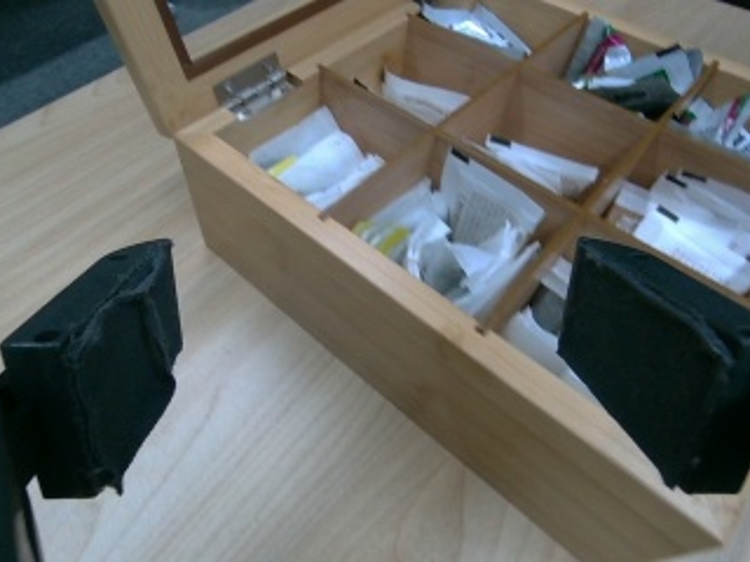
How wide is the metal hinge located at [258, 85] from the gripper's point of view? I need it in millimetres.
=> Best guess: 18 mm.
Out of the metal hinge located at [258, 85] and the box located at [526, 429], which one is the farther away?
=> the metal hinge
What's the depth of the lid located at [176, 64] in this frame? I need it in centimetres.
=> I'd say 20.8 cm.
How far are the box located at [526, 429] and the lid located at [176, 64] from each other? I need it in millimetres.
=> Looks like 191 mm.
